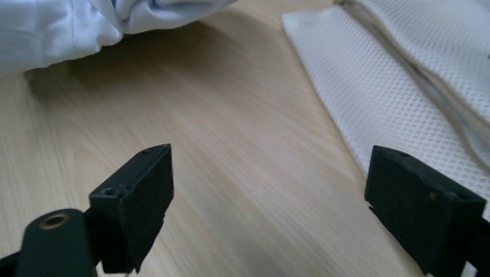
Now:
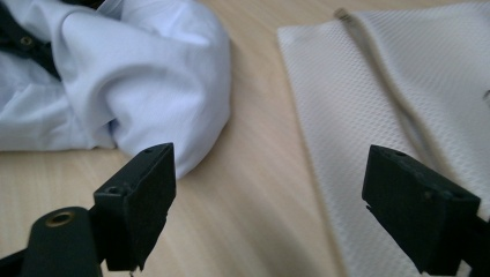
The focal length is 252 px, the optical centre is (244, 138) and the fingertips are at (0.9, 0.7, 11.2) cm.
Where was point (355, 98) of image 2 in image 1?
[368, 68]
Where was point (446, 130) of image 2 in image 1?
[467, 81]
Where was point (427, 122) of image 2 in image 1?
[445, 77]
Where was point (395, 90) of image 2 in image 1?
[407, 55]
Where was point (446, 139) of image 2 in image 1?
[468, 87]
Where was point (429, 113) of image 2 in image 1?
[445, 68]
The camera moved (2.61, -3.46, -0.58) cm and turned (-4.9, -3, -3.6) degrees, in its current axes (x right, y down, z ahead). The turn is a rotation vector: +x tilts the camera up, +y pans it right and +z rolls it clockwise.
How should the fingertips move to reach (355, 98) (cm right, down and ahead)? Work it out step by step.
Same point in image 1: (368, 68)
Lens distortion: small
With the camera's turn undone = (368, 68) rotated by (4.9, 3, 3.6) degrees = (394, 51)
Parallax in y = 51 - 98 = -47 px
Pixels from centre = 51 - 138 = -87 px
Depth = (focal length * move down - pixels from centre * move ahead) / parallax = (252 * (-3.46) - (-87) * (-0.58)) / (-47) = (-871.92 - 50.46) / (-47) = -922.38 / (-47) = 19.6 cm
Right of the camera = (x - centre x) * depth / focal length = (355 - 244) * 19.6 / 252 = 8.6 cm
Down from the camera = (y - centre y) * depth / focal length = (98 - 138) * 19.6 / 252 = -3.1 cm
From the fingertips = (right, down, depth) - fingertips = (8.6, -3.1, 19.6) - (0.9, 0.7, 11.2) = (7.7, -3.8, 8.4) cm
Is that point where the fingertips would close? no
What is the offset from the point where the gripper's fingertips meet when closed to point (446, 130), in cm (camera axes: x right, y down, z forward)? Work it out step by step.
Same point in image 1: (467, 81)
Lens distortion: small
With the camera's turn undone = (467, 81) rotated by (4.9, 3, 3.6) degrees = (501, 70)
Parallax in y = 70 - 130 = -60 px
Pixels from centre = 70 - 138 = -68 px
Depth = (focal length * move down - pixels from centre * move ahead) / parallax = (252 * (-3.46) - (-68) * (-0.58)) / (-60) = (-871.92 - 39.44) / (-60) = -911.36 / (-60) = 15.2 cm
Right of the camera = (x - centre x) * depth / focal length = (446 - 244) * 15.2 / 252 = 12.2 cm
Down from the camera = (y - centre y) * depth / focal length = (130 - 138) * 15.2 / 252 = -0.5 cm
From the fingertips = (right, down, depth) - fingertips = (12.2, -0.5, 15.2) - (0.9, 0.7, 11.2) = (11.3, -1.2, 4.0) cm
Is that point where the fingertips would close? no
